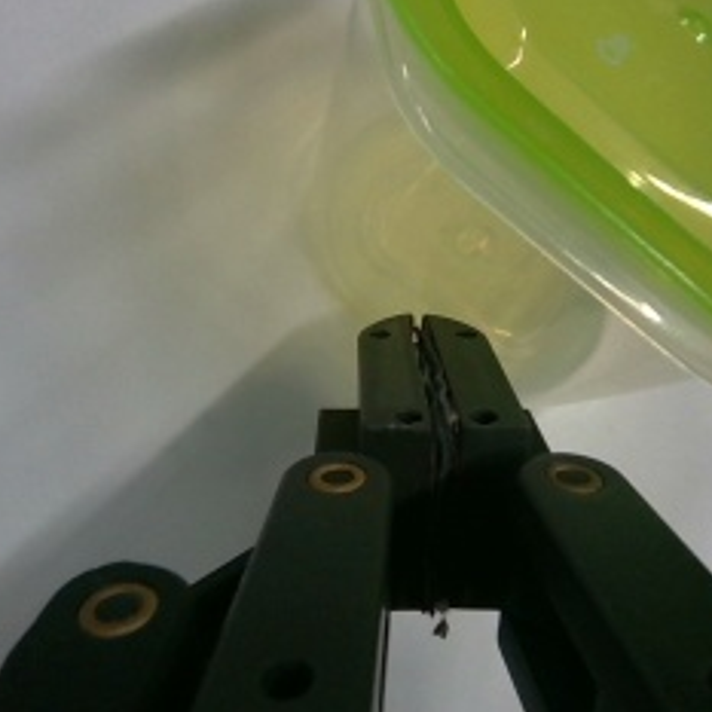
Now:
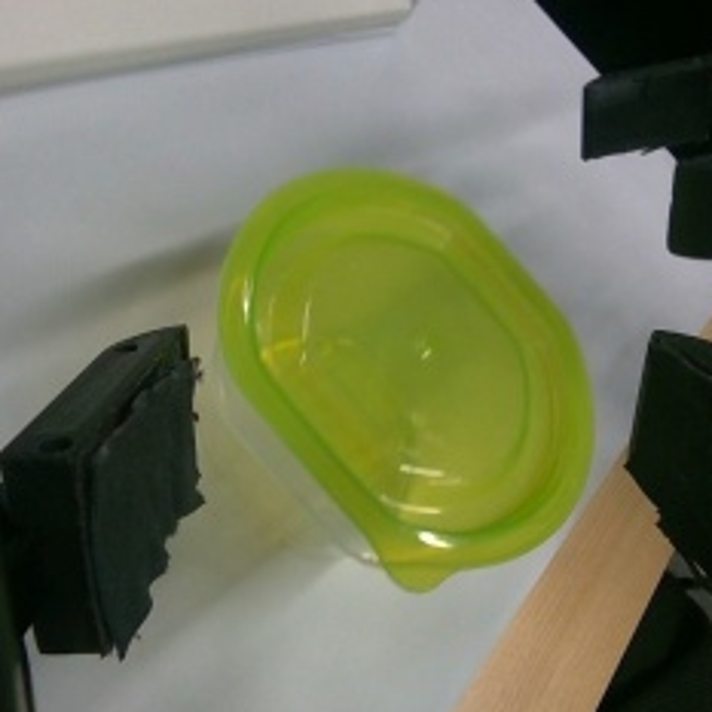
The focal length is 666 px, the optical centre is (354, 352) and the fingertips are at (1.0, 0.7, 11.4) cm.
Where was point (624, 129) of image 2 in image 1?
out of view
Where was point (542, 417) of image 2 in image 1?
out of view
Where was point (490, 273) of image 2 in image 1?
out of view
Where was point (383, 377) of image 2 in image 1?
[655, 72]
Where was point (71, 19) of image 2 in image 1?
out of view
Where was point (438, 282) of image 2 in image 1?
out of view
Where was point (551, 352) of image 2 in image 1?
out of view
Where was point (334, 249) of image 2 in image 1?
out of view
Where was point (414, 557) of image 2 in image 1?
out of view
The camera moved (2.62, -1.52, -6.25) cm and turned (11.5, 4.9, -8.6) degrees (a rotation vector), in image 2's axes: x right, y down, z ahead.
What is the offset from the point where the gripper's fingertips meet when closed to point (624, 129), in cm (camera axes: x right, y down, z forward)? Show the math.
Same point in image 1: out of view, so can't triangulate
Estimated depth ≈ 21.1 cm
Right of the camera = (x - centre x) × depth / focal length = (624 - 354) × 21.1 / 666 = 8.6 cm
Down from the camera = (y - centre y) × depth / focal length = (129 - 352) × 21.1 / 666 = -7.1 cm
From the fingertips = (right, down, depth) - fingertips = (8.6, -7.1, 21.1) - (1.0, 0.7, 11.4) = (7.6, -7.8, 9.7) cm
Between the fingers? no
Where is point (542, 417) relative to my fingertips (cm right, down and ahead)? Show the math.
Same point in image 1: out of view, so can't triangulate
Estimated depth ≈ 17.4 cm
Right of the camera = (x - centre x) × depth / focal length = (542 - 354) × 17.4 / 666 = 4.9 cm
Down from the camera = (y - centre y) × depth / focal length = (417 - 352) × 17.4 / 666 = 1.7 cm
From the fingertips = (right, down, depth) - fingertips = (4.9, 1.7, 17.4) - (1.0, 0.7, 11.4) = (3.9, 1.0, 6.0) cm
Between the fingers? no
